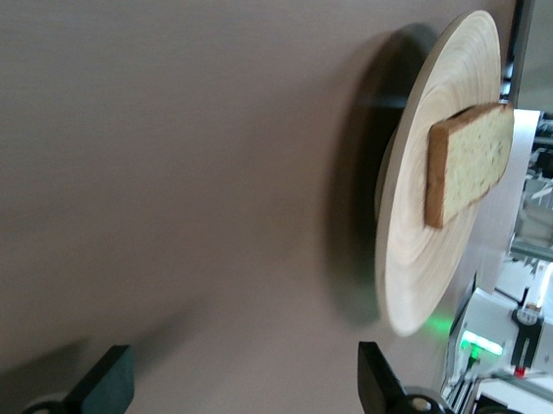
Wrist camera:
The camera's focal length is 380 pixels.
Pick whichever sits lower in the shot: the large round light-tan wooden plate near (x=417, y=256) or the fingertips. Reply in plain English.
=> In the shot, the fingertips appear lower than the large round light-tan wooden plate near (x=417, y=256).
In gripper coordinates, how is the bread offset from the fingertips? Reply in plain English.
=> 8.2 inches to the right, 4.2 inches up and 8.7 inches forward to reach the bread.
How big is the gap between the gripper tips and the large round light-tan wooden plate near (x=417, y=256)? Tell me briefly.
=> Close to 11.7 inches.
